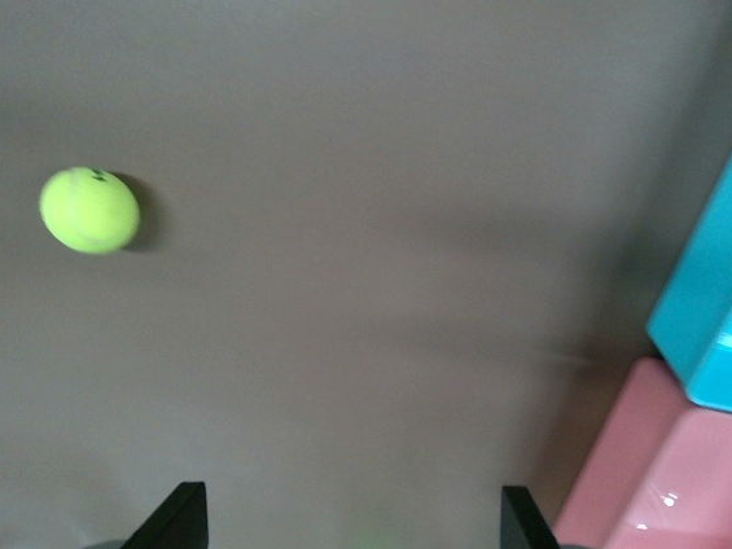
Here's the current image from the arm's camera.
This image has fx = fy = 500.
- Which half of the picture (right or left) would you mask so that the tennis ball stays visible?
= right
- The tennis ball never gets reached by a sideways scan starting at the image centre if the scan goes which way, left or right?
= right
